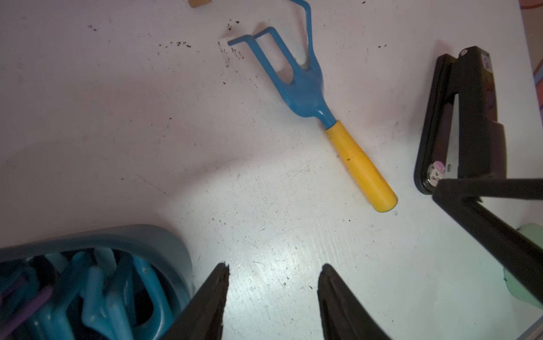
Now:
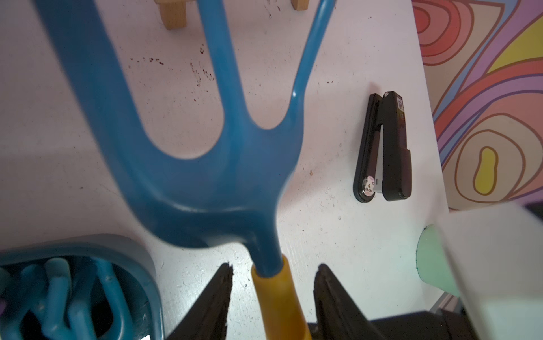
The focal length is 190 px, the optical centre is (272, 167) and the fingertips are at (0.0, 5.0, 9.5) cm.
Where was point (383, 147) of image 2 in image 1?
[459, 123]
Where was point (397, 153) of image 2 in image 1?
[483, 126]
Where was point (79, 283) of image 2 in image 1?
[114, 274]
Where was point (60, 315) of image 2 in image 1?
[97, 306]
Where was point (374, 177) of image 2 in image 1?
[444, 163]
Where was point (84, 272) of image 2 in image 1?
[121, 262]
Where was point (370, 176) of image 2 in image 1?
[438, 161]
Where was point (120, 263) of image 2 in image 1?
[152, 257]
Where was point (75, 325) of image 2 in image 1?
[111, 316]
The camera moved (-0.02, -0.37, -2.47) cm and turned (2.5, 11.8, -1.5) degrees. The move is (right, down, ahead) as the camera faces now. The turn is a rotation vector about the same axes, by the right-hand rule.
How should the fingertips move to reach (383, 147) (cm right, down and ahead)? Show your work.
Same point in image 1: (459, 123)
Lens distortion: small
Corrected for the turn = (459, 123) rotated by (-2.5, -11.8, 1.5) degrees = (394, 141)
Shift in x = 394 - 383 = 11 px
Pixels from centre = 394 - 272 = 122 px
Depth = (focal length · move right - pixels from centre · move ahead) / shift = (190 · (-0.02) - 122 · (-2.47)) / 11 = (-3.8 - (-301.34)) / 11 = 297.54 / 11 = 27.0 cm
Right of the camera ≈ 15.8 cm
Down from the camera ≈ -2.6 cm
Offset = (right, down, depth) - fingertips = (15.8, -2.6, 27.0) - (0.0, 5.0, 9.5) = (15.8, -7.6, 17.5) cm
Between the fingers? no
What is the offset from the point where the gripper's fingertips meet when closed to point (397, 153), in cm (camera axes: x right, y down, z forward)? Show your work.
Same point in image 1: (483, 126)
Lens distortion: small
Corrected for the turn = (483, 126) rotated by (-2.5, -11.8, 1.5) degrees = (411, 145)
Shift in x = 411 - 397 = 14 px
Pixels from centre = 411 - 272 = 139 px
Depth = (focal length · move right - pixels from centre · move ahead) / shift = (190 · (-0.02) - 139 · (-2.47)) / 14 = (-3.8 - (-343.33)) / 14 = 339.53 / 14 = 24.3 cm
Right of the camera ≈ 16.0 cm
Down from the camera ≈ -1.6 cm
Offset = (right, down, depth) - fingertips = (16.0, -1.6, 24.3) - (0.0, 5.0, 9.5) = (16.0, -6.6, 14.8) cm
Between the fingers? no
